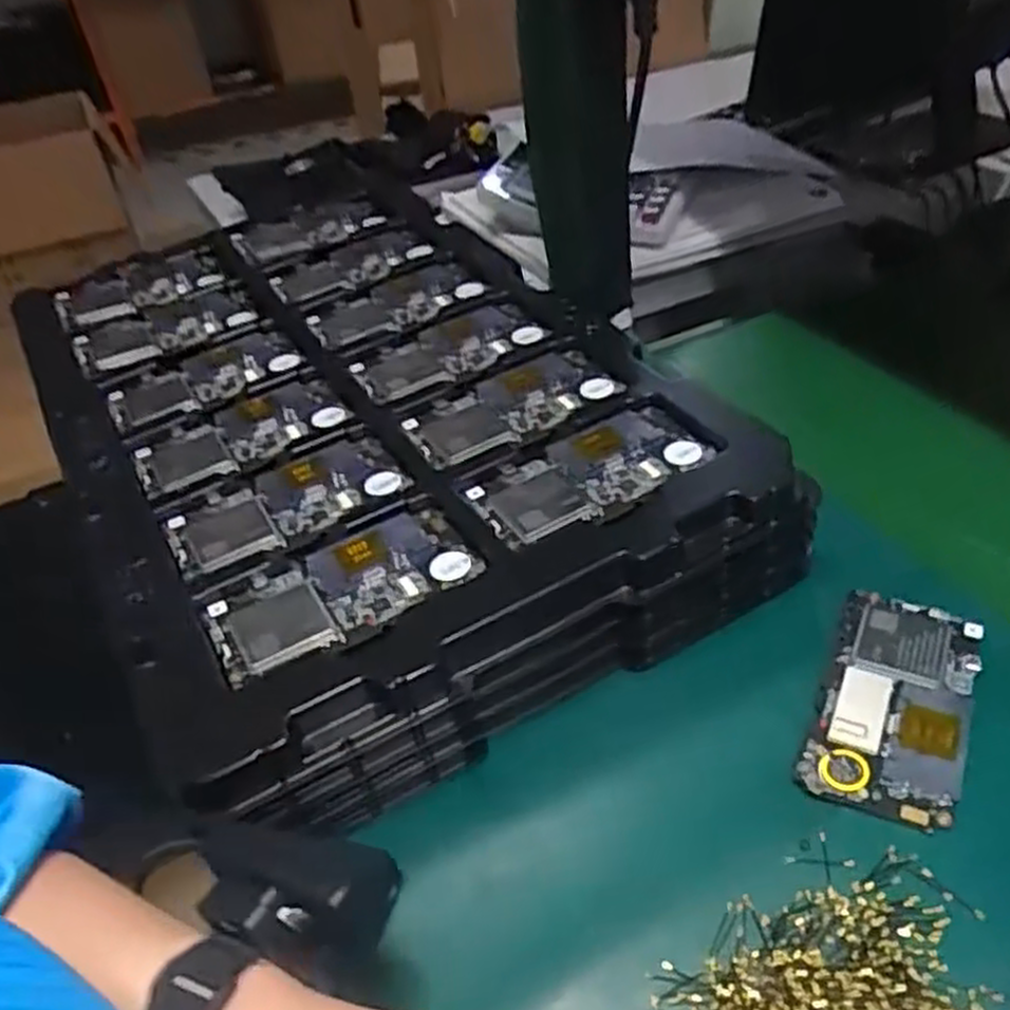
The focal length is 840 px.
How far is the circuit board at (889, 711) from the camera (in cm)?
39.5
